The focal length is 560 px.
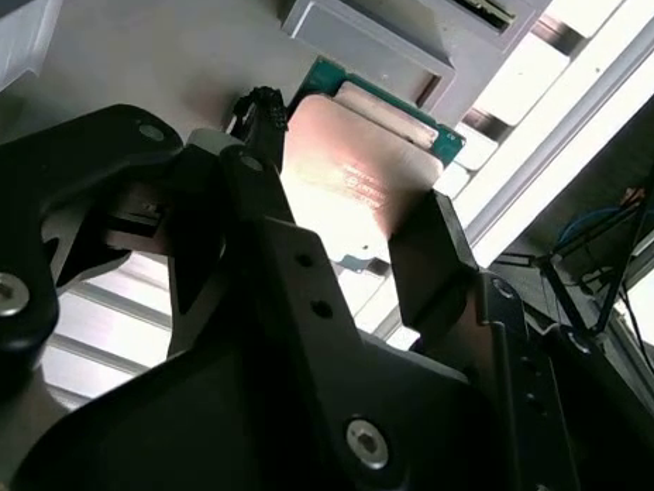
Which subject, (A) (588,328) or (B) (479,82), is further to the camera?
(A) (588,328)

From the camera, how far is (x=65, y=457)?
5.8cm

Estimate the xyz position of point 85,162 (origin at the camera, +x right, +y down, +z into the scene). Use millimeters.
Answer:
(-42, -14, 94)

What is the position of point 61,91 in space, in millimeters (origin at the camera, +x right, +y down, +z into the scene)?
(-96, -56, 194)

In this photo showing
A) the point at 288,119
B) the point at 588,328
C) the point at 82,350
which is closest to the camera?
the point at 288,119

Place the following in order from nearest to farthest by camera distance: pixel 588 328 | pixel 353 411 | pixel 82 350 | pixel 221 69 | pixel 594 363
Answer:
pixel 353 411 → pixel 594 363 → pixel 221 69 → pixel 82 350 → pixel 588 328

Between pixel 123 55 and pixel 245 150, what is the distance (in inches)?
3.80

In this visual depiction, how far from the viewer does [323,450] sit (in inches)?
2.54

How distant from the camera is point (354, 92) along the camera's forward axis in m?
0.135

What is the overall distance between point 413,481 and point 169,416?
0.101 ft

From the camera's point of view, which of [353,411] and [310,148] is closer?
[353,411]

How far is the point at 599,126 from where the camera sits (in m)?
0.216

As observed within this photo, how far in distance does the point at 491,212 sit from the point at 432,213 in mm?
102

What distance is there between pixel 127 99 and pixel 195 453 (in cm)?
16.3

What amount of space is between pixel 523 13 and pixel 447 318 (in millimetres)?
96

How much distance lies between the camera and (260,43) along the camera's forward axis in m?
0.186

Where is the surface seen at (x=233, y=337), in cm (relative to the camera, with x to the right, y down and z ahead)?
(-1.4, 1.3, 8.2)

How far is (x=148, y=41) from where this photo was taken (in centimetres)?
18.4

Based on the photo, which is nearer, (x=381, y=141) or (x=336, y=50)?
(x=381, y=141)

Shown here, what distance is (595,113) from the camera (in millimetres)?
213

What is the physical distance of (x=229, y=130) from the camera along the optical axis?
20.2cm

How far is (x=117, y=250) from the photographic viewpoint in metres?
0.116

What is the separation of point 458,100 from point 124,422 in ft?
0.557
